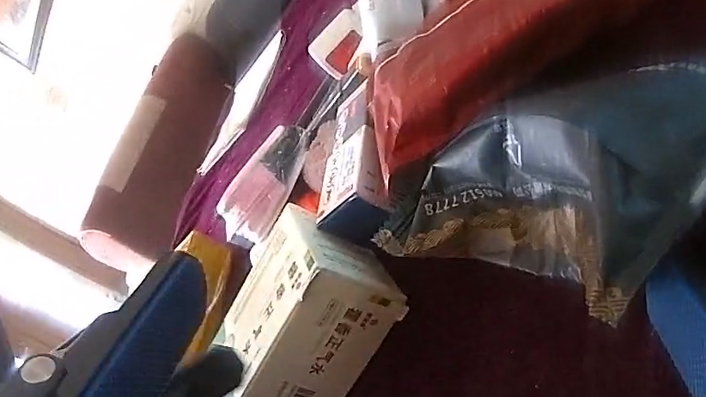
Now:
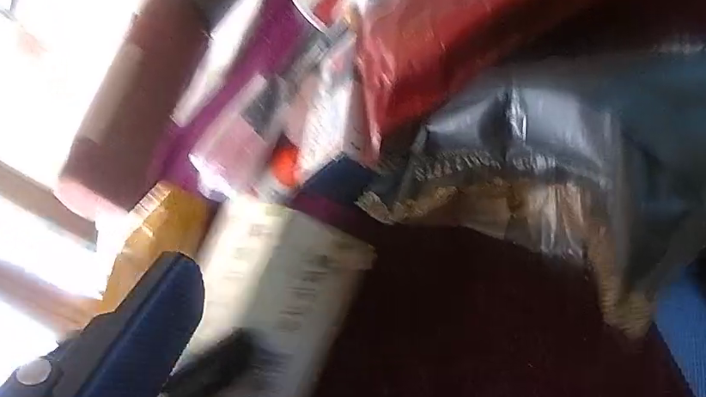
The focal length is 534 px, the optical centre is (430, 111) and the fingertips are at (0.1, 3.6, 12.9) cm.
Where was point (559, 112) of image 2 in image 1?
[548, 136]
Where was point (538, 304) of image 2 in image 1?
[542, 325]
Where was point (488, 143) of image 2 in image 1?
[489, 173]
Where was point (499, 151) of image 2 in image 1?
[500, 181]
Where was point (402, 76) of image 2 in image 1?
[408, 119]
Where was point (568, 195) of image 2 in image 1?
[565, 217]
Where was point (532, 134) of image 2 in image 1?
[527, 160]
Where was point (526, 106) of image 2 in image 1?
[520, 134]
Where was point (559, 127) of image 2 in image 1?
[549, 150]
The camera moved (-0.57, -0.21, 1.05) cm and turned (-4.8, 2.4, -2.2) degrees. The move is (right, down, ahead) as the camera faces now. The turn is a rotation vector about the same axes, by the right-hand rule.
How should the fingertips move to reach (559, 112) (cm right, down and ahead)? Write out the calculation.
In image 1: (548, 136)
Lens distortion: small
With the camera's turn undone = (548, 136) rotated by (4.8, -2.4, 2.2) degrees = (524, 95)
Disparity in x = 524 - 559 = -35 px
Pixels from centre = 524 - 430 = 94 px
Depth = (focal length * move right - pixels from centre * move ahead) / disparity = (534 * (-0.57) - 94 * 1.05) / (-35) = (-304.38 - 98.7) / (-35) = -403.08 / (-35) = 11.5 cm
Right of the camera = (x - centre x) * depth / focal length = (559 - 430) * 11.5 / 534 = 2.8 cm
Down from the camera = (y - centre y) * depth / focal length = (112 - 111) * 11.5 / 534 = 0.0 cm
Offset = (right, down, depth) - fingertips = (2.8, 0.0, 11.5) - (0.1, 3.6, 12.9) = (2.7, -3.6, -1.4) cm
Is that point where the fingertips would close? no
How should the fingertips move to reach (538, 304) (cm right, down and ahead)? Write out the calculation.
In image 1: (542, 325)
Lens distortion: large, but it has little effect on this depth
With the camera's turn undone = (542, 325) rotated by (4.8, -2.4, 2.2) degrees = (509, 277)
Disparity in x = 509 - 538 = -29 px
Pixels from centre = 509 - 430 = 79 px
Depth = (focal length * move right - pixels from centre * move ahead) / disparity = (534 * (-0.57) - 79 * 1.05) / (-29) = (-304.38 - 82.95) / (-29) = -387.33 / (-29) = 13.4 cm
Right of the camera ≈ 2.9 cm
Down from the camera ≈ 5.1 cm
Offset = (right, down, depth) - fingertips = (2.9, 5.1, 13.4) - (0.1, 3.6, 12.9) = (2.8, 1.5, 0.5) cm
Is that point where the fingertips would close? maybe
